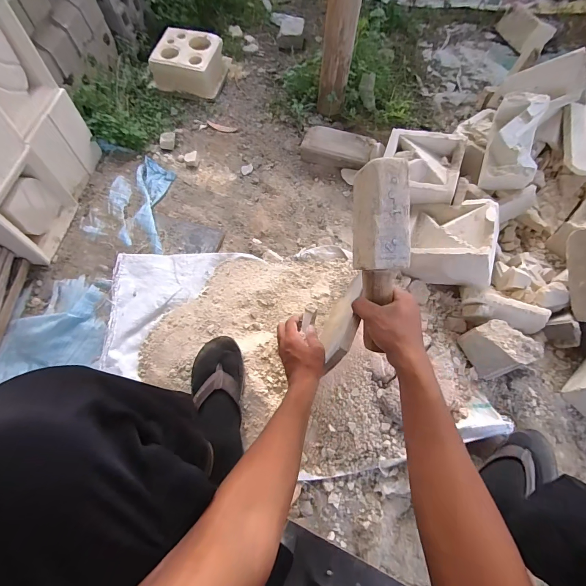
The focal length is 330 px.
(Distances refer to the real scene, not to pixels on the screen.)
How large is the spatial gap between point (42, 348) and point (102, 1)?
1139 mm

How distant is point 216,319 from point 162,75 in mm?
986

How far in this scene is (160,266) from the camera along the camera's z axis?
848 millimetres

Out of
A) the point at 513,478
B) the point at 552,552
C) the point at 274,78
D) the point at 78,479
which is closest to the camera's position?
the point at 78,479

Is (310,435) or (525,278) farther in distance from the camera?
(525,278)

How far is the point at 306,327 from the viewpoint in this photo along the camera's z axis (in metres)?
0.616

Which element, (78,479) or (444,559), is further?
(444,559)

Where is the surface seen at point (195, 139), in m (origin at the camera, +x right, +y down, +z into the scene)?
(-0.329, -0.515, 1.117)

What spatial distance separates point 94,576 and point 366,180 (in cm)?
46.7

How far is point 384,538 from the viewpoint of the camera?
0.615m

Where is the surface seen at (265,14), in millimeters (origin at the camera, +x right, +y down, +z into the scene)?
(-119, -1216, 1450)

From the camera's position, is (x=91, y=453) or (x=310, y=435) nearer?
(x=91, y=453)

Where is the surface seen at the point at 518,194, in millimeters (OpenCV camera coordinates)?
(562, -245, 830)

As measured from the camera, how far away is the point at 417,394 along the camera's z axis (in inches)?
14.94

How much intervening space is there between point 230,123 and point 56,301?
30.78 inches

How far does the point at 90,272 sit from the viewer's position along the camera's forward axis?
0.840 m

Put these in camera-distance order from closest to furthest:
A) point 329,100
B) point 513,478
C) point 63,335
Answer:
point 513,478
point 63,335
point 329,100

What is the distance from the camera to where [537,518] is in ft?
1.427

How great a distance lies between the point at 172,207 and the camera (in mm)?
963

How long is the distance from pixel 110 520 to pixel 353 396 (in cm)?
49.9

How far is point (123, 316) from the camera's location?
0.780 m

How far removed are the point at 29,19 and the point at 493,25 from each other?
1.640 meters

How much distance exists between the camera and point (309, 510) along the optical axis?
62.9cm
